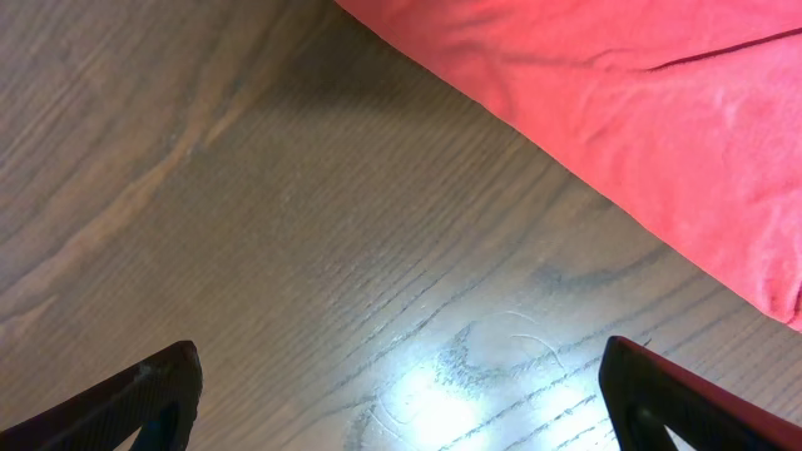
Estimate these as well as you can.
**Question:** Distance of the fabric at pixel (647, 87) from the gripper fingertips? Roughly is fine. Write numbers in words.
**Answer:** Twenty centimetres.

